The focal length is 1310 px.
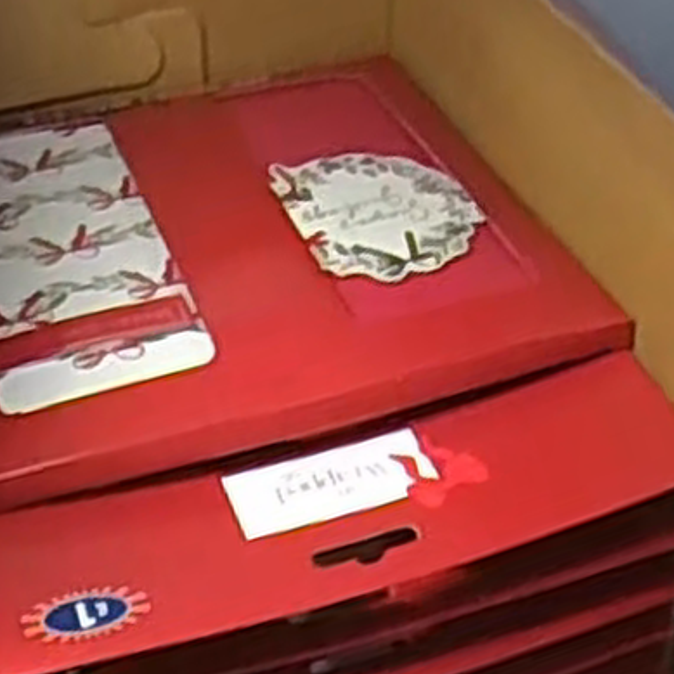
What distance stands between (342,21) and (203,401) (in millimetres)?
221

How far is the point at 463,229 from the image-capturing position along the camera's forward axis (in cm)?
40.0

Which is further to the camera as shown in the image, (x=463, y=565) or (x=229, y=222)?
(x=229, y=222)

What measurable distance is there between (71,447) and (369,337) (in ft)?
0.285

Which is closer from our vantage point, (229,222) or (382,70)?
(229,222)

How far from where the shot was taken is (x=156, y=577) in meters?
0.320

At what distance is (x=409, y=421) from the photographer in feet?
1.194

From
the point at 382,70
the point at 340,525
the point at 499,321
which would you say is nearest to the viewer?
the point at 340,525

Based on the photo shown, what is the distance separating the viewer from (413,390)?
1.186 feet

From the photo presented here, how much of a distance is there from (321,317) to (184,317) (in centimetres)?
3.8

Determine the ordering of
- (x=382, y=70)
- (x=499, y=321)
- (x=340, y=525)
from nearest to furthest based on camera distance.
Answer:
1. (x=340, y=525)
2. (x=499, y=321)
3. (x=382, y=70)

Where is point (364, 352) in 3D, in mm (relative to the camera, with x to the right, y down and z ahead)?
(8, 4, 363)

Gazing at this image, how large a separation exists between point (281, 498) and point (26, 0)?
0.200 metres

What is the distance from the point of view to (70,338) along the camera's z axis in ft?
1.198

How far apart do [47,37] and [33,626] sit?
226 mm

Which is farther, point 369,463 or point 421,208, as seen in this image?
point 421,208

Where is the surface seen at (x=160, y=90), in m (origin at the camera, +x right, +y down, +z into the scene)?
(-0.065, -0.090, 0.484)

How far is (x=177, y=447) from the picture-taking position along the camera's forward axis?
0.344 m

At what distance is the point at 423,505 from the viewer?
13.51 inches

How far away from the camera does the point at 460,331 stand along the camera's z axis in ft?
1.218

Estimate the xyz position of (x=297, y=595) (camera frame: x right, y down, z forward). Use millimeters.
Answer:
(-10, 63, 318)

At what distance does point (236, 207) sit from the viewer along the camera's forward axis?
40.7cm

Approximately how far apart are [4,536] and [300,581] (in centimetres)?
7.3
